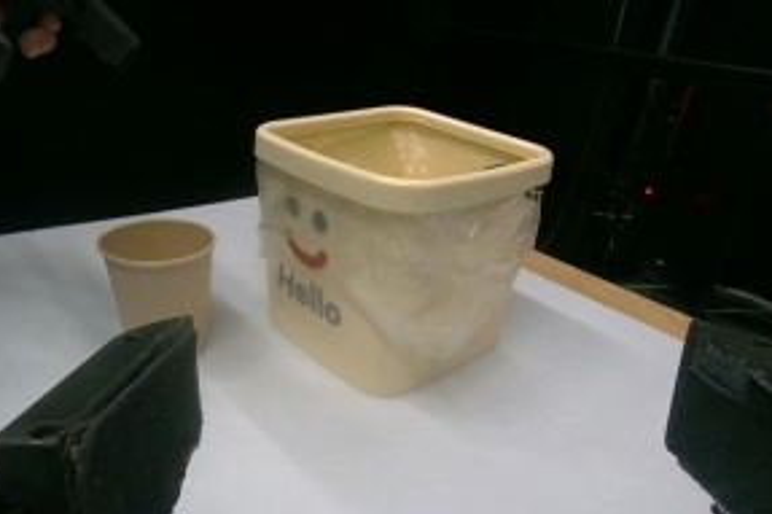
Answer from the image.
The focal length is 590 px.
Q: Would the bin at (x=399, y=189) go between two walls 360 mm apart?
(A) No
(B) Yes
A: B
Q: Distance between the cup at (x=168, y=294) and the bin at (x=399, y=189) please
(A) 161 mm
(B) 44 mm
(C) 84 mm
(D) 306 mm
A: A
Q: Which of the bin at (x=399, y=189) and the cup at (x=168, y=294) is the camera farther from?
(A) the bin
(B) the cup
A: B
